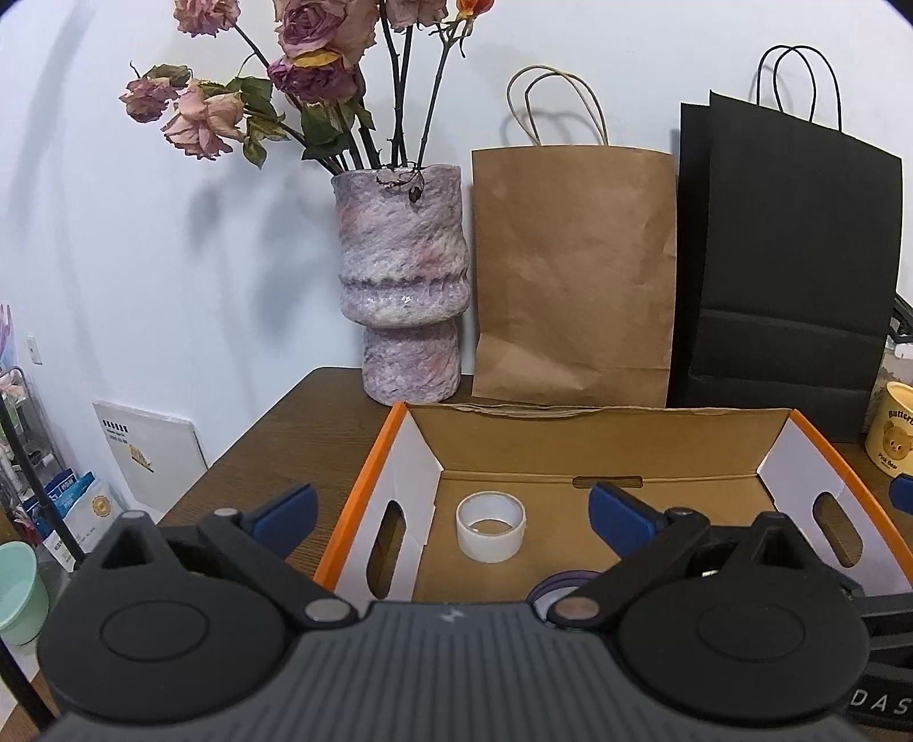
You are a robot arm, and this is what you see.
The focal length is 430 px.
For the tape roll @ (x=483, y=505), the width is 42 millimetres.
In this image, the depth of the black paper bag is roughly 265 millimetres.
